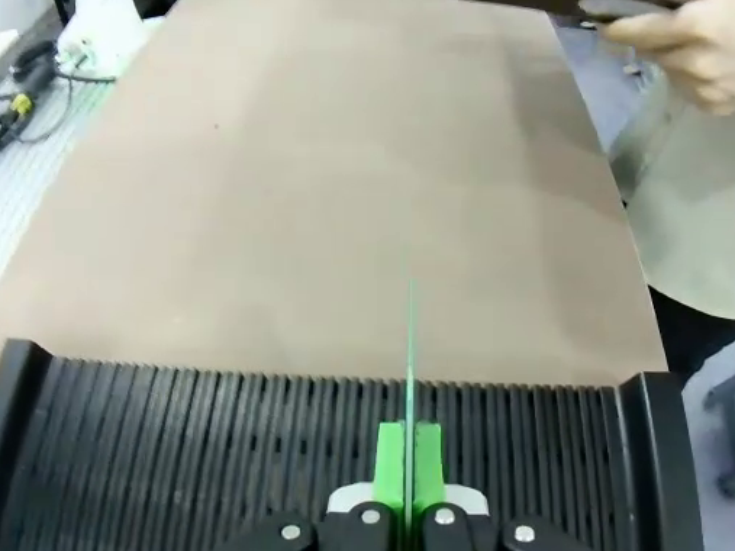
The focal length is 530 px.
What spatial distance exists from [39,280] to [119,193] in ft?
0.390

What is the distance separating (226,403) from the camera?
32.4 centimetres

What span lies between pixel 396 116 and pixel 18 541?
1.671 ft

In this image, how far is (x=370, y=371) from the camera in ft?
1.170

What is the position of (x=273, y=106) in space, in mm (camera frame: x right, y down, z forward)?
(-105, -187, 549)

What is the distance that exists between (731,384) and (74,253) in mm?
1454

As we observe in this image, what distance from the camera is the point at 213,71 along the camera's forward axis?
0.607 metres

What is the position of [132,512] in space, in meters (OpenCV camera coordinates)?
(-0.150, 0.145, 0.280)

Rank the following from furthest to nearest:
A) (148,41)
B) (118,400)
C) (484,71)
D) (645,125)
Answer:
(148,41), (484,71), (645,125), (118,400)

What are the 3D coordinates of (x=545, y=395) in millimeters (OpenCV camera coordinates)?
(117, 78, 320)

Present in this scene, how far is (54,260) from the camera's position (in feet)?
1.417

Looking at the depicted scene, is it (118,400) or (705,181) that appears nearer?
(118,400)

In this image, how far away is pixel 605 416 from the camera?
1.008 ft

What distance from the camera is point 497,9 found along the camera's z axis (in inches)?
27.51

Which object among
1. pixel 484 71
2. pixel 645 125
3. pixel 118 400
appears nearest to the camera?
pixel 118 400

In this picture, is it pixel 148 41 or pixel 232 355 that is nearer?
pixel 232 355

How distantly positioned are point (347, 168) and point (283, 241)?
10.2 cm

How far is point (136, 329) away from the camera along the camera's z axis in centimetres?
38.2

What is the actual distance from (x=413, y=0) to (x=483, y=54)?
18.9cm

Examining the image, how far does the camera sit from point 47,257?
0.435 metres

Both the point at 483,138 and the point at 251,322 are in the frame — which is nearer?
the point at 251,322

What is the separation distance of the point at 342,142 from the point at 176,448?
12.92 inches

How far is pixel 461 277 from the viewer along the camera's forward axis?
403 mm
